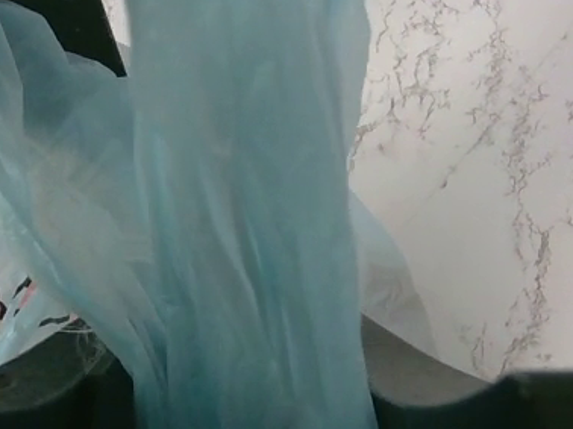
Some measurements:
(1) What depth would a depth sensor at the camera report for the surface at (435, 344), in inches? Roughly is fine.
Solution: It's roughly 15 inches from the lens.
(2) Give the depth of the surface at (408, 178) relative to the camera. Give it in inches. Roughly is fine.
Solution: 17 inches or so.
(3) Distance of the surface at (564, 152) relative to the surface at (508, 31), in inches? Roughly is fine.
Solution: It comes to 5 inches.
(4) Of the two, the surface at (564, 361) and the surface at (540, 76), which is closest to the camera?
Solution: The nearer one is the surface at (564, 361).
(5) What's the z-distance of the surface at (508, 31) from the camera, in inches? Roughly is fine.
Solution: About 20 inches.
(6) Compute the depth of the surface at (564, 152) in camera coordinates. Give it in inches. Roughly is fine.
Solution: It's roughly 17 inches from the lens.
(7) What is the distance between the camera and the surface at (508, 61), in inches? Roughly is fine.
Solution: 19 inches or so.
